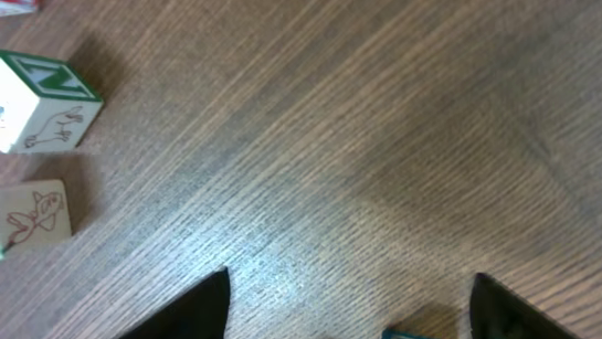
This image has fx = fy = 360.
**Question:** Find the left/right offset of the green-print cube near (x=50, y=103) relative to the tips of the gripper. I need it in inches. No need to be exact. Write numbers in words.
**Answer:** left: five inches

